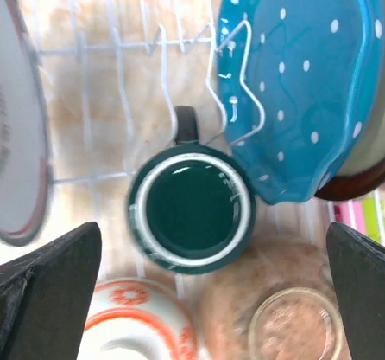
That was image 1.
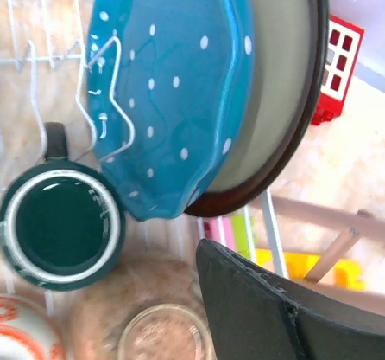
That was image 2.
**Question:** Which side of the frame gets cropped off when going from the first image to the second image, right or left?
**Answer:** Left.

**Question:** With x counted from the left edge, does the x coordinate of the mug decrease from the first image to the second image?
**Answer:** Yes.

